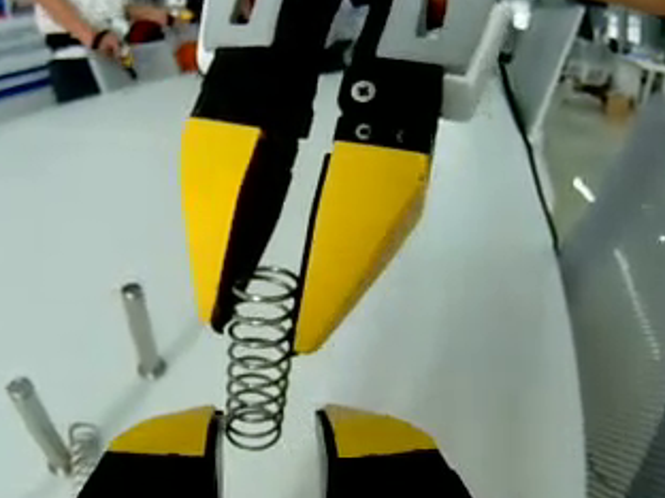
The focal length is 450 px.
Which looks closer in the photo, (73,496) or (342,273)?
(342,273)

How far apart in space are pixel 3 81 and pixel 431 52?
2.615 metres

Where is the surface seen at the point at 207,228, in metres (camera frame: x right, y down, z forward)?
(-0.028, -0.004, 0.098)

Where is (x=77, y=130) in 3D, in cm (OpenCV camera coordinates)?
(-50.2, -22.9, 77.1)

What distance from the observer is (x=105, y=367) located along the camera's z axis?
0.782ft

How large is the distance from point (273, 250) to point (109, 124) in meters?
0.644

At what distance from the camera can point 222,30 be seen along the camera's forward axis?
10.5 cm

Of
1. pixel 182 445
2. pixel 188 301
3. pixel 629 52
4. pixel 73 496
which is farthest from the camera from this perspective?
pixel 629 52

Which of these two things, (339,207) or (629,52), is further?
(629,52)

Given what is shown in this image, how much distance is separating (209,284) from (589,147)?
375.7 centimetres

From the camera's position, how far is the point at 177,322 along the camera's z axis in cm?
28.1

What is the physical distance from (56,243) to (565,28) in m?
1.120

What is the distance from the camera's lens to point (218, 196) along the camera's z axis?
9.7 centimetres

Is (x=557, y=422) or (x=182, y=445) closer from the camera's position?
(x=182, y=445)

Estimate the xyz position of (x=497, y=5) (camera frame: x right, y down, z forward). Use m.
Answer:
(0.043, -0.058, 0.094)

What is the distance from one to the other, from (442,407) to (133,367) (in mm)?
175

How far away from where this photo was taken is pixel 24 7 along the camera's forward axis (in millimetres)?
1799

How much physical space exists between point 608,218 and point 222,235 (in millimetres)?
331

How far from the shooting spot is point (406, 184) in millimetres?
89

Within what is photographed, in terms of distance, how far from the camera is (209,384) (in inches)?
9.29

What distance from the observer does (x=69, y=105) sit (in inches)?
41.67

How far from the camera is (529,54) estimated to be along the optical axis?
1171 millimetres

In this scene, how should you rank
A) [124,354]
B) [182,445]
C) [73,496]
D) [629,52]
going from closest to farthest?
1. [182,445]
2. [73,496]
3. [124,354]
4. [629,52]
